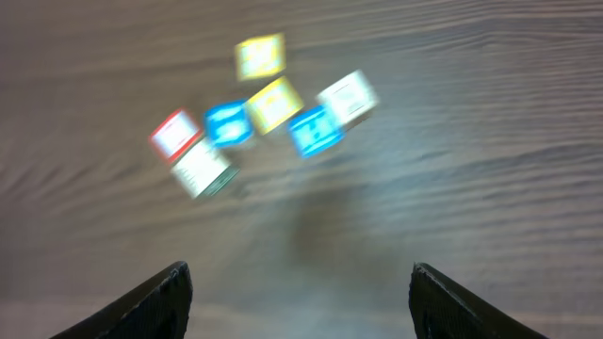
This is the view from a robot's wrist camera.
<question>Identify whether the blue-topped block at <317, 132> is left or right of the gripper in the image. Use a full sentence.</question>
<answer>The blue-topped block at <317, 132> lies to the gripper's right.</answer>
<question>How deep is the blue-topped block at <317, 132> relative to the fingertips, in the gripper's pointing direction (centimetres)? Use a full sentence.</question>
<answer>Depth-wise, along the approach, the blue-topped block at <317, 132> lies in front of the fingers by 13.6 cm.</answer>
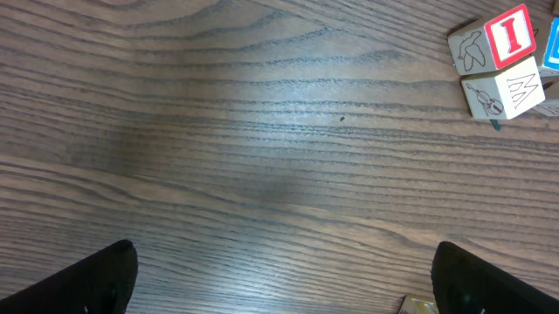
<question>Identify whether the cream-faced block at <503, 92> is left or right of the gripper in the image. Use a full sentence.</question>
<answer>The cream-faced block at <503, 92> lies to the gripper's right.</answer>
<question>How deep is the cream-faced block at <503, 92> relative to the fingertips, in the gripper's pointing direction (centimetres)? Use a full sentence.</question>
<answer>Depth-wise, along the approach, the cream-faced block at <503, 92> lies in front of the fingers by 10.6 cm.</answer>
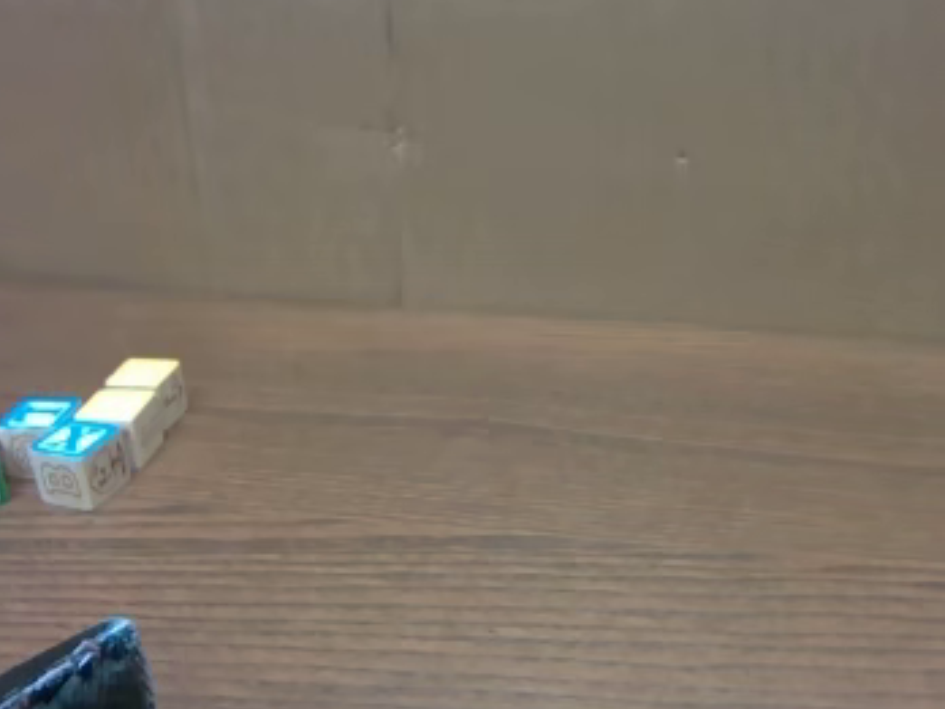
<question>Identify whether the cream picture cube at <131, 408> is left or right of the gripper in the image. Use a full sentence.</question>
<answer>The cream picture cube at <131, 408> lies to the gripper's left.</answer>
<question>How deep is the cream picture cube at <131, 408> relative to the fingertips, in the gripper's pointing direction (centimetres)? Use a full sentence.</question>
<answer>Depth-wise, along the approach, the cream picture cube at <131, 408> lies in front of the fingers by 31.6 cm.</answer>
